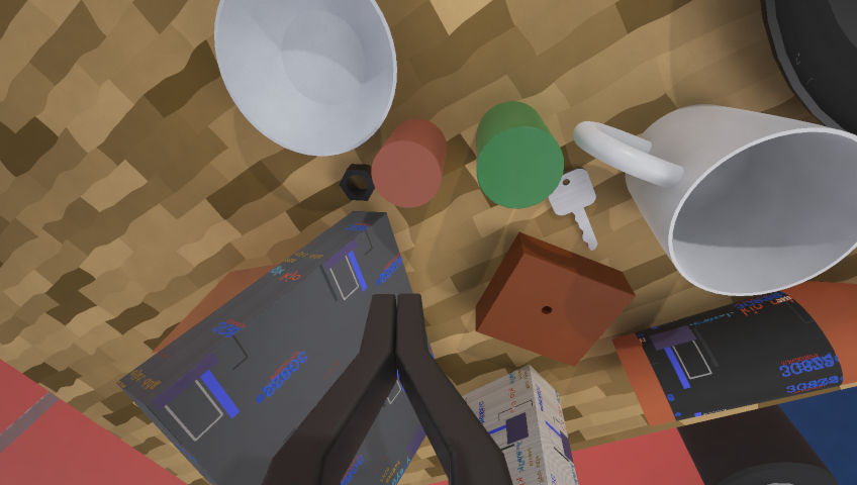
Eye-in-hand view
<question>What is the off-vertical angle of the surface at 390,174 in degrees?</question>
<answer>Roughly 90°.</answer>
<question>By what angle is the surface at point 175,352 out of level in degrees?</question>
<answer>Roughly 90°.</answer>
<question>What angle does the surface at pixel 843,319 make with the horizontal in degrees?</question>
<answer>Roughly 58°.</answer>
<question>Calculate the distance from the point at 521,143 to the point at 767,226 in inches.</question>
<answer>Roughly 5 inches.</answer>
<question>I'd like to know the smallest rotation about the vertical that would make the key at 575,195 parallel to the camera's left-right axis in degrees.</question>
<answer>Roughly 61°.</answer>
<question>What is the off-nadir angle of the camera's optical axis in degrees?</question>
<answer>Roughly 31°.</answer>
